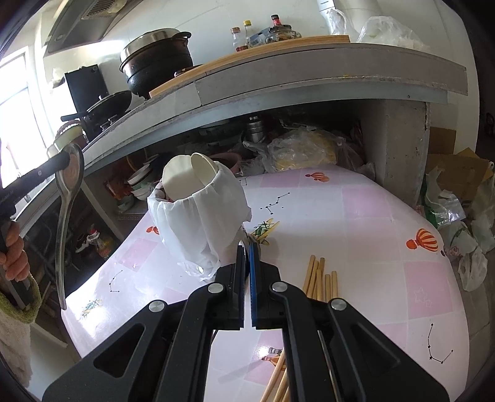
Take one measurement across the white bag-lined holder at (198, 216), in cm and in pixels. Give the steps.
Real span ≈ 12.1 cm
Opposite edges: (161, 240), (247, 204)
Span in the image = √((247 − 161)² + (240 − 204)²) = 93 px
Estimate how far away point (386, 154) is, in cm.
34.4
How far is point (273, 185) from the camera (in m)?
0.467
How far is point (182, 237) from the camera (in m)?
0.207
